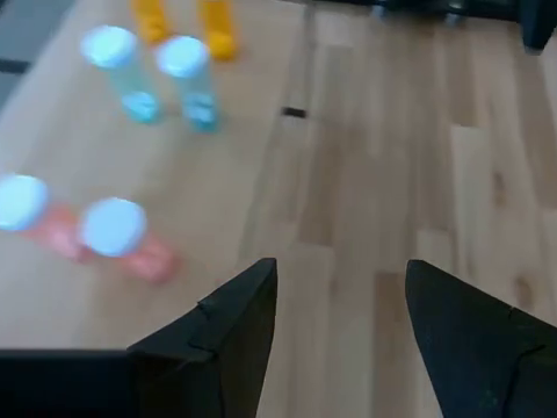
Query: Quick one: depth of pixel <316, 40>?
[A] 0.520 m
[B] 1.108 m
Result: [A]
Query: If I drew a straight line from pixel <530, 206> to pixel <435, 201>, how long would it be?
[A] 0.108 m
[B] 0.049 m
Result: [A]
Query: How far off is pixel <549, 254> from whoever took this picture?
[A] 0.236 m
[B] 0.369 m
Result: [B]
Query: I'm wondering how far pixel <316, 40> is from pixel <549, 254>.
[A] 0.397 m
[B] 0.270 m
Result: [A]
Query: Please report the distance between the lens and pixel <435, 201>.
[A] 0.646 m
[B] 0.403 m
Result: [B]
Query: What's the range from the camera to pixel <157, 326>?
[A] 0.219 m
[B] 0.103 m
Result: [A]
